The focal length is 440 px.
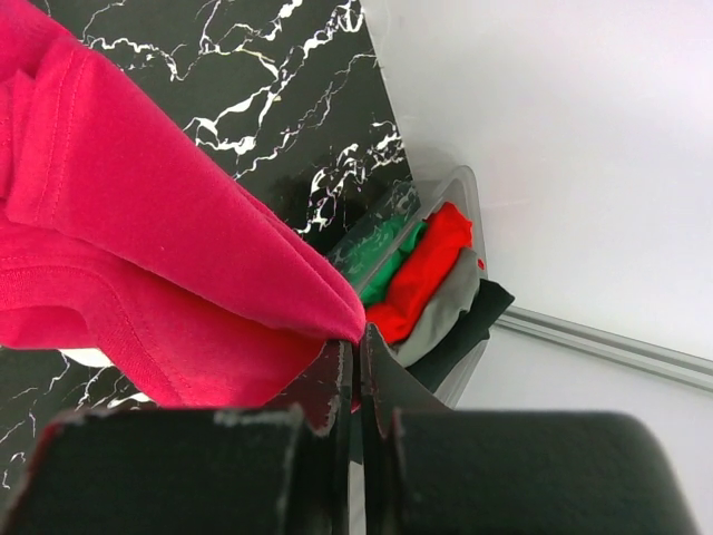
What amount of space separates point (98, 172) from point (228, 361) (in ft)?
0.325

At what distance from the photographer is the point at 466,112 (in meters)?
0.430

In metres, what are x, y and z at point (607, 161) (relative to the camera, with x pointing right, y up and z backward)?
(0.219, 0.098, -0.383)

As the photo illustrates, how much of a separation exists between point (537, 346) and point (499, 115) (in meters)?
0.333

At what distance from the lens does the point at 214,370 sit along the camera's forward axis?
0.519 ft

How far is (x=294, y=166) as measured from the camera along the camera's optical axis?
38.6 centimetres

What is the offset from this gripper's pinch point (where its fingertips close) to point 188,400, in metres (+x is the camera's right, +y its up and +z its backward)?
(-0.063, -0.029, -0.015)

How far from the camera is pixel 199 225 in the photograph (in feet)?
0.525

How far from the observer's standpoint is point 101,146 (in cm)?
18.1

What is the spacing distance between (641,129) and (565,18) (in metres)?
0.108

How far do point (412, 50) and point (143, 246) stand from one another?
1.133ft

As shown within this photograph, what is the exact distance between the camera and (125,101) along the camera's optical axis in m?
0.185

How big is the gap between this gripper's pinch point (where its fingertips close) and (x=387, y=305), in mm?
277

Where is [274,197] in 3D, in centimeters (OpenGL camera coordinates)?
(-7.4, 6.4, -37.5)

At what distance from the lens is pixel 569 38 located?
1.077ft

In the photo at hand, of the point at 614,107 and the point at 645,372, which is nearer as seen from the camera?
the point at 614,107

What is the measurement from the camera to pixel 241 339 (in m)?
0.155

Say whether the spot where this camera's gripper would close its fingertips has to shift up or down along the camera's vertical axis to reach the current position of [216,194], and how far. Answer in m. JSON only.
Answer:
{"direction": "up", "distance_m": 0.049}

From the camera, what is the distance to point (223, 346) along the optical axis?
15.7cm

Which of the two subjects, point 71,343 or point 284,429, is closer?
point 284,429

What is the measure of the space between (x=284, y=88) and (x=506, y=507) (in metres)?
0.375

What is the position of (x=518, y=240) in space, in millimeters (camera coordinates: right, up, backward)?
(189, 38, -522)

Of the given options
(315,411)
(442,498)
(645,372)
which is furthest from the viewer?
(645,372)

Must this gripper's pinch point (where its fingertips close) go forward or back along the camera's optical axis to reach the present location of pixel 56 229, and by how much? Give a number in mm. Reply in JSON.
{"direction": "forward", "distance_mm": 40}

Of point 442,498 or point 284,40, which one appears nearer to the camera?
point 442,498

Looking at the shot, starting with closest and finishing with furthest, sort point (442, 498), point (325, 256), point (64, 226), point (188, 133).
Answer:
point (442, 498), point (64, 226), point (188, 133), point (325, 256)

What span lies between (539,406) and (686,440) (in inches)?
5.99
